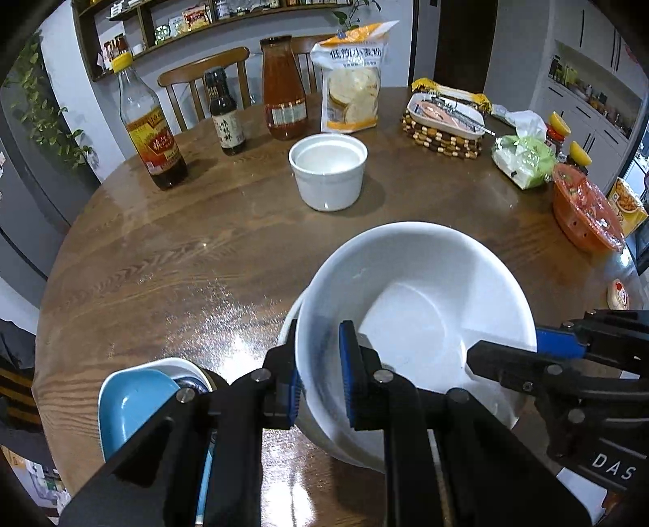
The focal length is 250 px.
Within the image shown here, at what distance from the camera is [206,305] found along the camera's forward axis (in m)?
0.225

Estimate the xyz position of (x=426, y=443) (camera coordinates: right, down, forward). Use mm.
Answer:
(26, 45, 47)

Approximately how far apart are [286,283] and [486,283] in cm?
17.3

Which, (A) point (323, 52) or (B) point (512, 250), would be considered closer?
(B) point (512, 250)

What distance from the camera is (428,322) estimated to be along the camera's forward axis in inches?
5.46

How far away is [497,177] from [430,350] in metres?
0.356

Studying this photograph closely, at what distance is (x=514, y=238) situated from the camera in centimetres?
25.3

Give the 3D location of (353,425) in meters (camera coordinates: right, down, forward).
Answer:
(0.009, 0.050, 0.065)

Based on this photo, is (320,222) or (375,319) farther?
(320,222)

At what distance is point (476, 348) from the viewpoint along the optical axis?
97 millimetres

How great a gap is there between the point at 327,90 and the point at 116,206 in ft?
1.433

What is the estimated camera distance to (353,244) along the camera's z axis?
0.371ft

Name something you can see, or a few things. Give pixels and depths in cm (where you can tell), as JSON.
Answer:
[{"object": "small white straight-sided ceramic cup", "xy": [327, 176], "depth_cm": 23.1}, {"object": "wrapped orange-red bowl", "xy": [584, 211]}, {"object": "small dark soy-sauce bottle", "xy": [225, 114], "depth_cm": 31.1}, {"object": "beaded wooden trivet", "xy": [444, 136], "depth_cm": 34.1}, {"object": "light blue bowl", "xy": [130, 399]}, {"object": "green-and-white plastic packet", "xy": [523, 160], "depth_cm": 27.8}]

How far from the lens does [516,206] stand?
287 mm

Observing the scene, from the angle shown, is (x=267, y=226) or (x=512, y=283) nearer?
(x=512, y=283)

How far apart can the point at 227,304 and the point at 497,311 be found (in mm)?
221

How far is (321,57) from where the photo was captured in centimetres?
27.6

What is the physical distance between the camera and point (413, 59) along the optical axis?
2.206 meters
